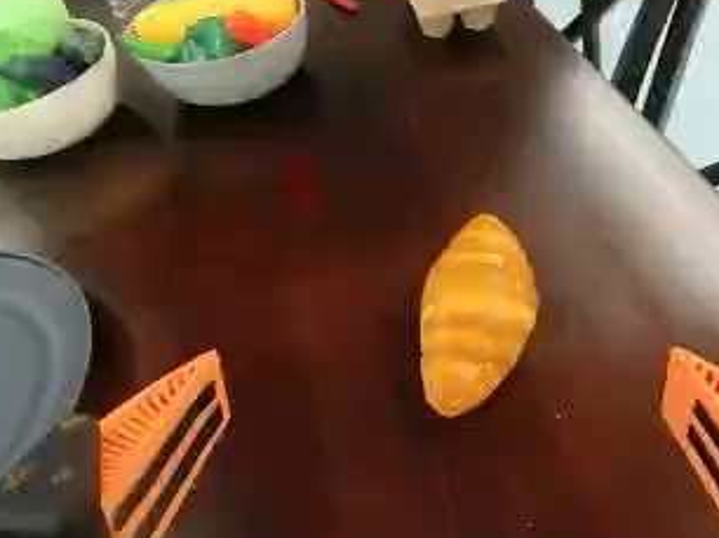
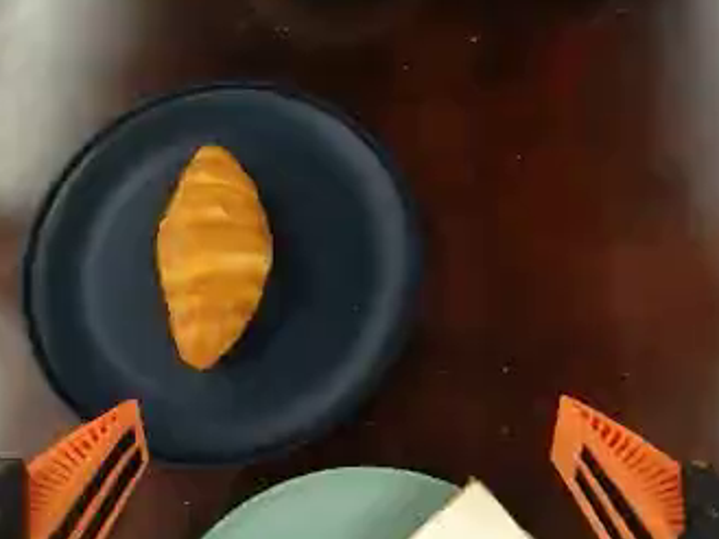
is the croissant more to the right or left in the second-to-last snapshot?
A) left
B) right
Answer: B) right
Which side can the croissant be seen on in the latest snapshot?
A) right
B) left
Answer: B) left
